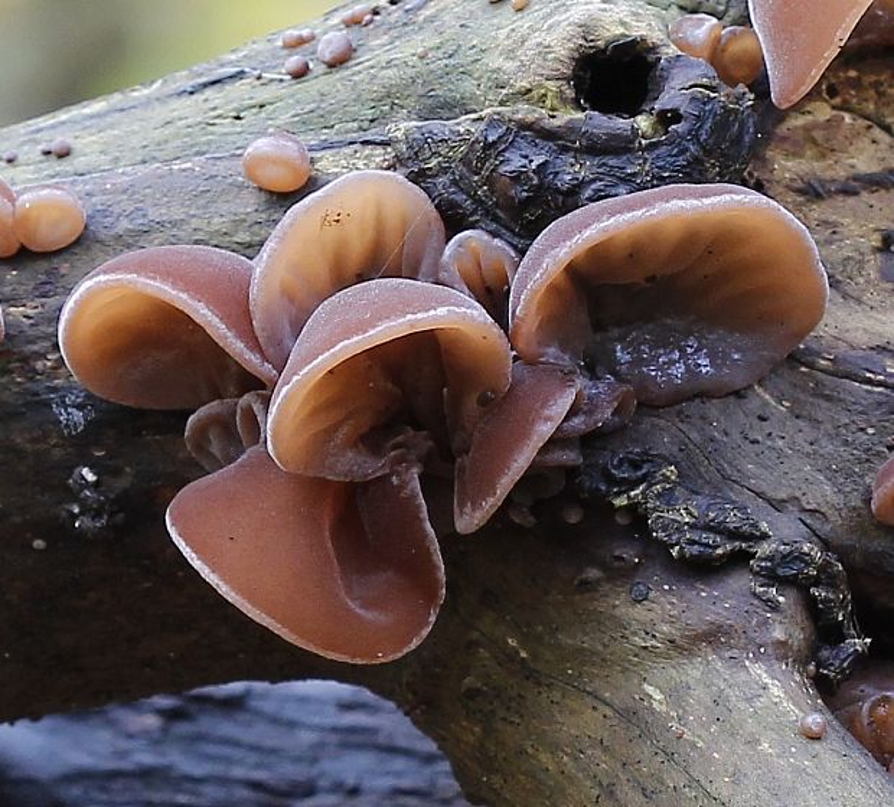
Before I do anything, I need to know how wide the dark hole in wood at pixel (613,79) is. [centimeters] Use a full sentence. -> Side to side, the width of the dark hole in wood at pixel (613,79) is about 1.3 centimeters.
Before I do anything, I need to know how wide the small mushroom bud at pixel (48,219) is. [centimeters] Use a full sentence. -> Side to side, the width of the small mushroom bud at pixel (48,219) is about 1.0 centimeters.
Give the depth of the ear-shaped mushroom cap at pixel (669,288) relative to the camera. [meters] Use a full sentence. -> The depth of the ear-shaped mushroom cap at pixel (669,288) is 0.232 meters.
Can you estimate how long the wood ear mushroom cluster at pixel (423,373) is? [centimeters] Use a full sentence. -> The longest side of the wood ear mushroom cluster at pixel (423,373) is approximately 9.7 centimeters.
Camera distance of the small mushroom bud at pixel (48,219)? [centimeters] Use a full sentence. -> From the viewpoint of this photo, the small mushroom bud at pixel (48,219) is 24.7 centimeters away.
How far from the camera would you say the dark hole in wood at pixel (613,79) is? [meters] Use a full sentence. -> The dark hole in wood at pixel (613,79) is at a depth of 0.255 meters.
